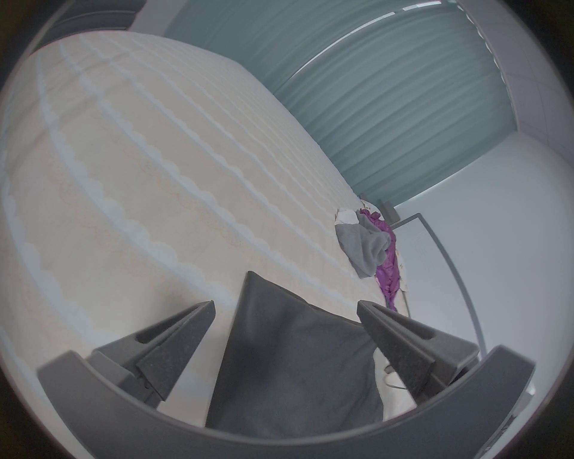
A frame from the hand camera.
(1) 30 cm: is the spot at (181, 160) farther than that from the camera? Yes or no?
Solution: No.
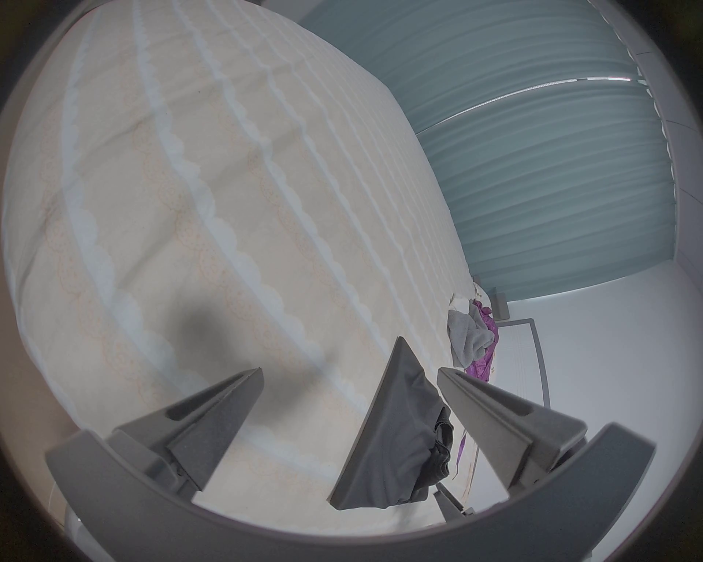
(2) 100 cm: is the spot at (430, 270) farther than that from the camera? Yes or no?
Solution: No.
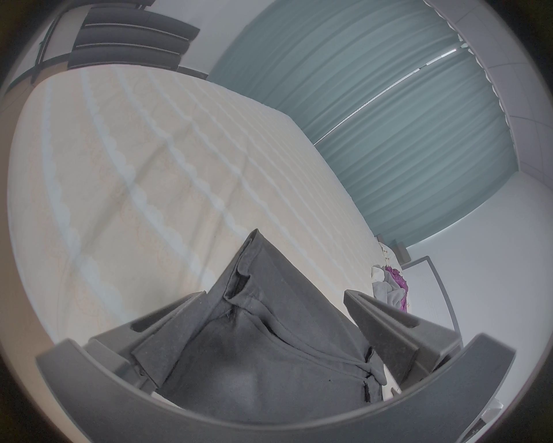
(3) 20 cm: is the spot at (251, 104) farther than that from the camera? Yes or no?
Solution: Yes.
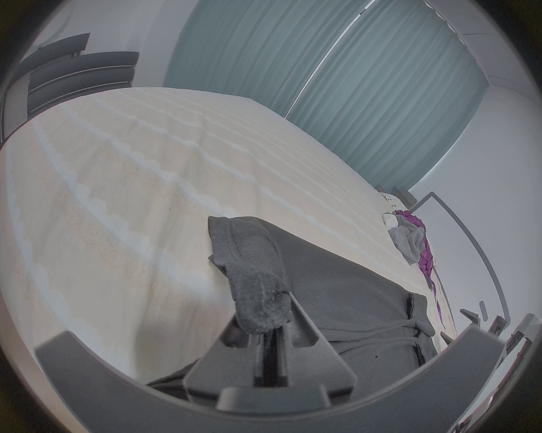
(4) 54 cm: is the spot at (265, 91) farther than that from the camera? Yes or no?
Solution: Yes.
